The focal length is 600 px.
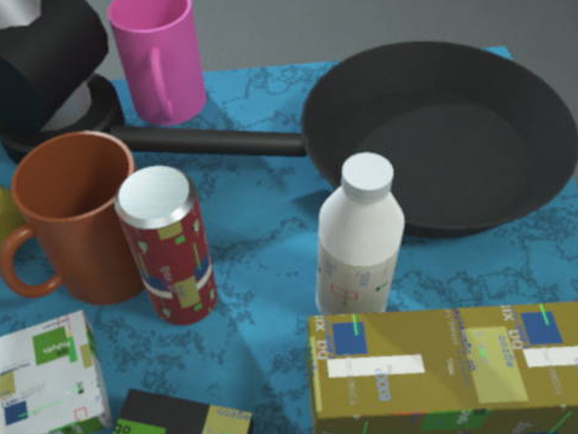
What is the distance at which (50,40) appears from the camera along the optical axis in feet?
1.651

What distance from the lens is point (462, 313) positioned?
0.392 m

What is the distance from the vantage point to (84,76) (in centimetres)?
54.8

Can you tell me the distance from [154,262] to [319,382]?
13.4 cm

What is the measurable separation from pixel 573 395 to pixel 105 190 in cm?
37.3

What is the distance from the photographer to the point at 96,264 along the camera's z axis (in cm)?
43.8

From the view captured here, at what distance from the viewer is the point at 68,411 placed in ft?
1.310

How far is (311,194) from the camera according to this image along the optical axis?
0.554m

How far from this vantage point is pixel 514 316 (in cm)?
39.0

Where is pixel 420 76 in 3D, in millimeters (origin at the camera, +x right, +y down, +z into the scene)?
(134, -144, 629)

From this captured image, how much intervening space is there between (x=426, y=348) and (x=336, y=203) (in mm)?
106

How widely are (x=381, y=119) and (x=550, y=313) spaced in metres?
0.280

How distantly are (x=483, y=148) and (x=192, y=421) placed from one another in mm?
370

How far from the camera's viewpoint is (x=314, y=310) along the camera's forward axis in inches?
18.81

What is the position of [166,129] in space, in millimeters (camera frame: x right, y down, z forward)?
(-106, -75, 514)

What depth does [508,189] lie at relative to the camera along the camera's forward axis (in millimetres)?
548

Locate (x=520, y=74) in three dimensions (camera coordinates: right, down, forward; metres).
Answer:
(0.221, -0.136, 0.590)
